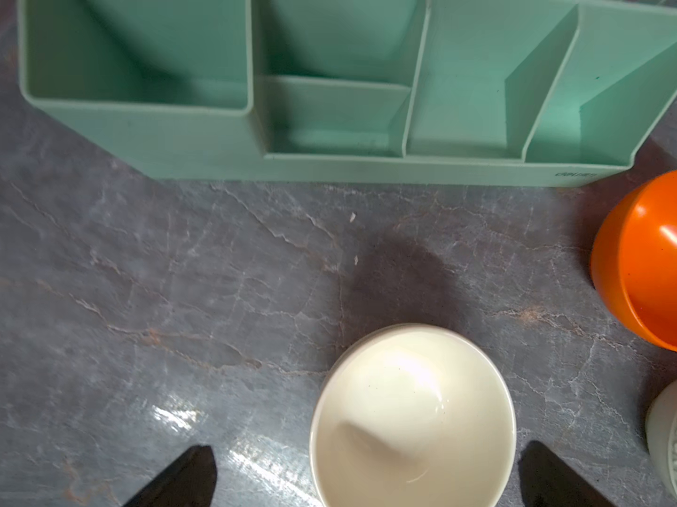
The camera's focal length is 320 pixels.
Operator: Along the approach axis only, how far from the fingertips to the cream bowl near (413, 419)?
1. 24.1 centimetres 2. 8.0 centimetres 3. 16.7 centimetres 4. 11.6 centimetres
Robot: 2
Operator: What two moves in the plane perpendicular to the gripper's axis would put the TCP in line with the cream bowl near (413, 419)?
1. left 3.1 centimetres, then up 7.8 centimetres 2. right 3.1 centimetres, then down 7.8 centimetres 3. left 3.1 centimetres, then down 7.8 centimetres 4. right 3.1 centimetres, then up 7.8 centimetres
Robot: 2
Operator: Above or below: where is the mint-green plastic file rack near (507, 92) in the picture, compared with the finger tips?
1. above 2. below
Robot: 1
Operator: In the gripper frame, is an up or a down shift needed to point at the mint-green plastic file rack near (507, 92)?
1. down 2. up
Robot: 2
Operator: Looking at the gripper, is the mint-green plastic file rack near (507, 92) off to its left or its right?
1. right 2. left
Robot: 1
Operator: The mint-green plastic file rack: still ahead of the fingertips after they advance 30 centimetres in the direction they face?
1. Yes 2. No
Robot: 2
